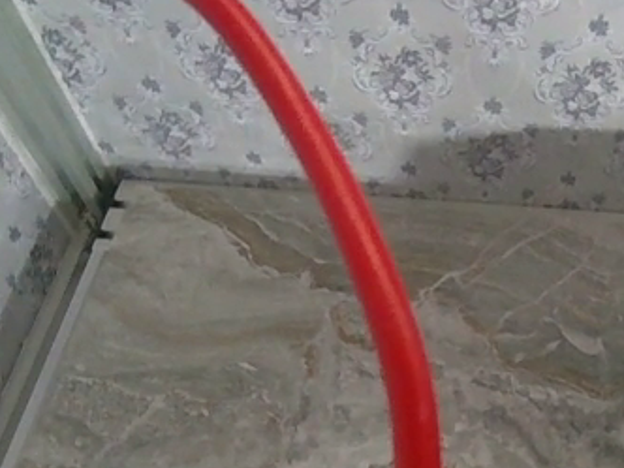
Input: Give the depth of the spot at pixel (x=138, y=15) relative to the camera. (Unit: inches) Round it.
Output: About 19 in from the camera.
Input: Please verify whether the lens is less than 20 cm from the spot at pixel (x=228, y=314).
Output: no
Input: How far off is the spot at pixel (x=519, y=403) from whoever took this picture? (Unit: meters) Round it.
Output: I'd say 0.43 m.
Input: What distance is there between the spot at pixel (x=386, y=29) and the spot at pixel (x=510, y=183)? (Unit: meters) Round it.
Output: Roughly 0.15 m in a straight line.
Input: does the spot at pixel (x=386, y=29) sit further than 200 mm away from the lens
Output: yes
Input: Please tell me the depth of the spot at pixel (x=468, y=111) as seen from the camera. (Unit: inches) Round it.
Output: Somewhere near 19 in.
